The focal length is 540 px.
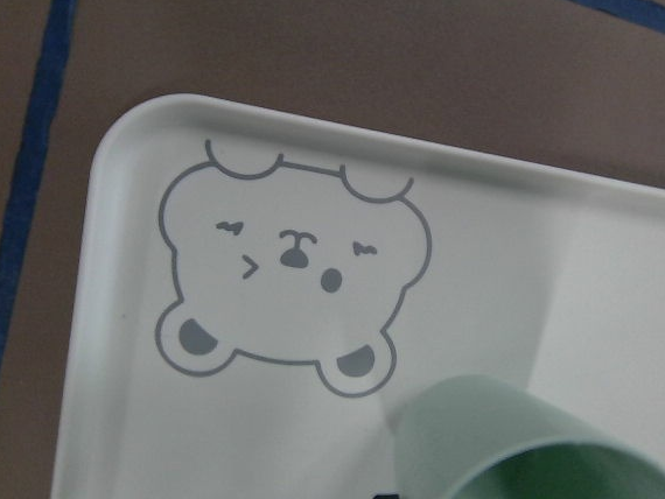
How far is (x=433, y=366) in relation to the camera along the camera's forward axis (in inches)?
8.51

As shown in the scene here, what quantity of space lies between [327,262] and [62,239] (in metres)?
0.097

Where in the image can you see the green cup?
(524,455)

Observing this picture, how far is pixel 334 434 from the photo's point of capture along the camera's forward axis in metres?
0.218

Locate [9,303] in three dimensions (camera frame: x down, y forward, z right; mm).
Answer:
(20, 203, -119)

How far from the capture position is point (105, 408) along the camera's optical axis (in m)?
0.209

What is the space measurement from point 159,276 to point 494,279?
0.421 ft

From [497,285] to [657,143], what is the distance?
84mm

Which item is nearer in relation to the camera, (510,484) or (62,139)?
(62,139)

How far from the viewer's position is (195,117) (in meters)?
0.191

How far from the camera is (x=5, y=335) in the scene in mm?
205

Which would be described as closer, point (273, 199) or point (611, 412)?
point (273, 199)

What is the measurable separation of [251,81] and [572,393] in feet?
0.585

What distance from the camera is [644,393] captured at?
0.224 metres

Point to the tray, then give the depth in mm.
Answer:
[128,191], 195 mm

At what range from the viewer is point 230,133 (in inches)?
7.68

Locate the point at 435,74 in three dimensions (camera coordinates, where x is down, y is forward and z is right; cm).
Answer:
(-6.5, 19.8, 3.8)

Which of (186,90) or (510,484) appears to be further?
(510,484)

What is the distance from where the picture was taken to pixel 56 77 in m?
0.191
